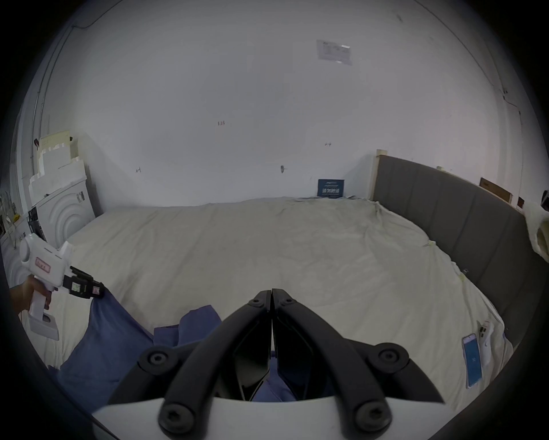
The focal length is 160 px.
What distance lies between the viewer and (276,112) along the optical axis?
77.0 cm

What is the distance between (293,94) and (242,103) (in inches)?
11.22

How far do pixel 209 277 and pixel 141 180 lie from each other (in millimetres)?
986

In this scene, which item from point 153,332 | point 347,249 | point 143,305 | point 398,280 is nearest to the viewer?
point 153,332

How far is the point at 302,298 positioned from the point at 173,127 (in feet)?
3.52

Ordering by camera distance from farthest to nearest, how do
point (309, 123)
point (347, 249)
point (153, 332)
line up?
point (309, 123) > point (347, 249) > point (153, 332)

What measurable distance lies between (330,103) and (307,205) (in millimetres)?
625

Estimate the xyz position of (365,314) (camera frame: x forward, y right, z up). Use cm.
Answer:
(28.1, 19.8, -20.6)

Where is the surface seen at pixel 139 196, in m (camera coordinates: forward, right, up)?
(0.909, -0.989, 0.173)

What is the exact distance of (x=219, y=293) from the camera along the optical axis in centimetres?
35.3

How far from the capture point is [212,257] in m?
0.47

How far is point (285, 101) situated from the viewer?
2.442ft

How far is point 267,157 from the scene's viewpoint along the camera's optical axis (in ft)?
2.89

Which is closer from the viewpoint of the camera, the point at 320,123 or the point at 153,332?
the point at 153,332

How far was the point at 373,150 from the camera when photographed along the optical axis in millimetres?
878

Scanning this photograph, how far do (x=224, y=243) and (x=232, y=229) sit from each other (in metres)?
0.10

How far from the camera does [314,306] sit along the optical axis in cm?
31.8

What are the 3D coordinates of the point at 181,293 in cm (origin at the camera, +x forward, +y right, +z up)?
(34.0, -23.4, -18.3)

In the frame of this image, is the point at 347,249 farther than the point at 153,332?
Yes

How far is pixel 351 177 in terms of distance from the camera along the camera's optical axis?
3.133ft

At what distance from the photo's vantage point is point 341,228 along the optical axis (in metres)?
0.60

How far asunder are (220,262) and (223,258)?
0.02 meters

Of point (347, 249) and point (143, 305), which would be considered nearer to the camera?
point (143, 305)
